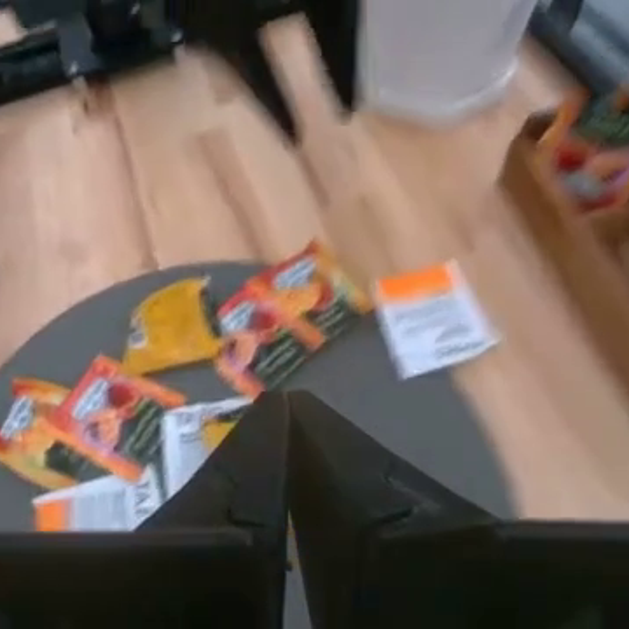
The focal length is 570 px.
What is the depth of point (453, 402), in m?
0.357
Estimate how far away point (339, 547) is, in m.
0.073
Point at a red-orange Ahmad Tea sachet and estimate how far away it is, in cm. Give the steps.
Position in the image: (105, 420)
Endpoints: (93, 459), (136, 375)
Apparent size = √((136 − 93)² + (459 − 375)²) = 94 px
Physical size ≈ 6.3 cm
Distance = focal length × physical size ÷ apparent size = 570 × 6.3 ÷ 94 = 38.2 cm
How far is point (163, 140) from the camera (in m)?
0.519
